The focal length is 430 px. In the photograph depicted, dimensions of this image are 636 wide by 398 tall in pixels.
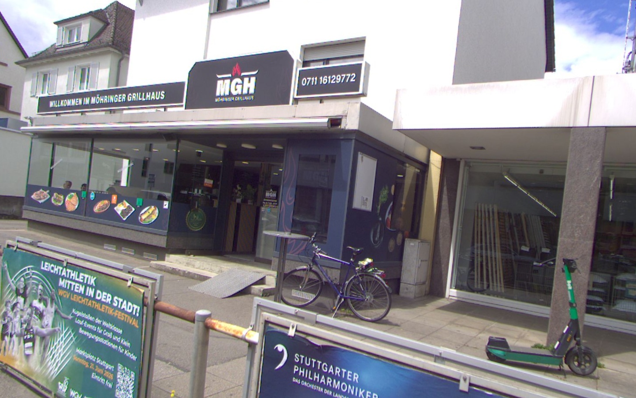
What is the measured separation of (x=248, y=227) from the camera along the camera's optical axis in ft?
36.2

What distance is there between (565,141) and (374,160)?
9.55ft

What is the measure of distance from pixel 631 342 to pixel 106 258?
10133mm

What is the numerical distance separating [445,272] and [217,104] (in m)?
5.62

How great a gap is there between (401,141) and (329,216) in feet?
7.13

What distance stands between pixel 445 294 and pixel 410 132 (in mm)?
3538

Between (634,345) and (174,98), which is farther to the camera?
(174,98)

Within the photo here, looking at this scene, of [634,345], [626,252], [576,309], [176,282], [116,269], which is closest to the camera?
[576,309]

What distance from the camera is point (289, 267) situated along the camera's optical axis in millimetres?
7290

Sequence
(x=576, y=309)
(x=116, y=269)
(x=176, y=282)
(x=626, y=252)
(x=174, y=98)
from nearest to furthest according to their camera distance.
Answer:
(x=576, y=309) < (x=176, y=282) < (x=116, y=269) < (x=174, y=98) < (x=626, y=252)

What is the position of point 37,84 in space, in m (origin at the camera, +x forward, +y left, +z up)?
(26.39, 15.99, 6.26)

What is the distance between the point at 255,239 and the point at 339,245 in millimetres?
4883

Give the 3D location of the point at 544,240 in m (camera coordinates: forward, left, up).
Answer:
(9.59, -5.16, -0.91)

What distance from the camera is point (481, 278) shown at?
9.05 m

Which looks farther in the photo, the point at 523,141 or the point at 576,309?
the point at 523,141

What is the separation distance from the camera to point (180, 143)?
9.39m

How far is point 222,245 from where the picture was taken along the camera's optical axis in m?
10.2

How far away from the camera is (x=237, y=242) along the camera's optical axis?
34.9 ft

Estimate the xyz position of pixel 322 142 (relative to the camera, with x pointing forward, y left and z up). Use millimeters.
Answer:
(7205, -87, 889)

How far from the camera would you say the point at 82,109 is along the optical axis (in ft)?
38.7

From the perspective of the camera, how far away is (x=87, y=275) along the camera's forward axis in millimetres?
7613

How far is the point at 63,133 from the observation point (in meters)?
11.4

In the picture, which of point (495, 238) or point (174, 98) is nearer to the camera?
point (495, 238)
